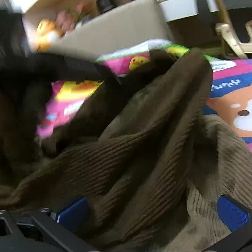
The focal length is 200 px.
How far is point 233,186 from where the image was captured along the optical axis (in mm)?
128

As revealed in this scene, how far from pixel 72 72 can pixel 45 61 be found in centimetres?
3.1

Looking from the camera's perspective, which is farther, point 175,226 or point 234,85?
point 234,85

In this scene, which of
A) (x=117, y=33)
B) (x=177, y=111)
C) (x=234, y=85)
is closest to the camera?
(x=177, y=111)

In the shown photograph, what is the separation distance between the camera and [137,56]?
851mm

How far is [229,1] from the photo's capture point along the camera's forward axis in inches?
28.16

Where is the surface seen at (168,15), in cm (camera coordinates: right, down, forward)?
(26.3, -76.8, 120.7)

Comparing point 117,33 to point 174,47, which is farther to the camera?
point 117,33

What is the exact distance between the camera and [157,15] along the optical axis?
1.190m

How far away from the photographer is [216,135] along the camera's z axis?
17.3 cm

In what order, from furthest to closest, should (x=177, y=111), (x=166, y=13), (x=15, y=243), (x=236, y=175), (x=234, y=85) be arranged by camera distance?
(x=166, y=13) → (x=234, y=85) → (x=177, y=111) → (x=236, y=175) → (x=15, y=243)

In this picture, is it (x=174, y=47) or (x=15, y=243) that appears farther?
(x=174, y=47)

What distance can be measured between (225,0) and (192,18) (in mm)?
601

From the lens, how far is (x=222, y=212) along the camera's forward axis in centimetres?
10.7

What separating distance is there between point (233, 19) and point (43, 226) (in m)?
1.044

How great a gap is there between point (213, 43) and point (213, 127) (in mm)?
1495

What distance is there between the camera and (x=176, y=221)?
0.136 meters

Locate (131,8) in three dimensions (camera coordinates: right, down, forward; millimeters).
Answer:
(14, -821, 1218)

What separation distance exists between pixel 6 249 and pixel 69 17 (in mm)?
2310

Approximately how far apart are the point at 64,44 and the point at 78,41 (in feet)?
0.577

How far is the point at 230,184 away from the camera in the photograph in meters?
0.132

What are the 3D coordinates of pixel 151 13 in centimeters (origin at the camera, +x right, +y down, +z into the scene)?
(14.7, -76.7, 118.5)

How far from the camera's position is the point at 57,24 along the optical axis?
1.975 metres
